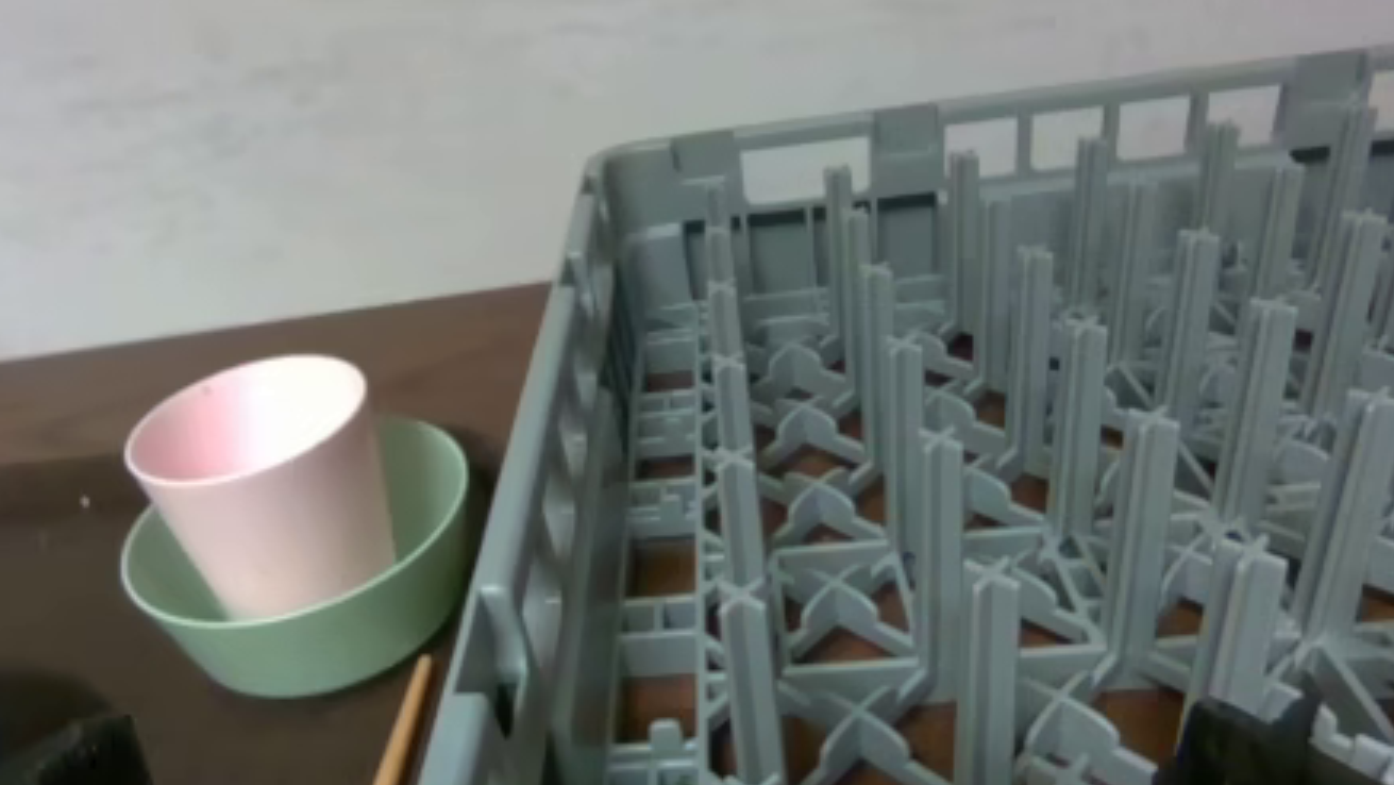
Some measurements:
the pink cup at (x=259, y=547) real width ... 2.6 inches
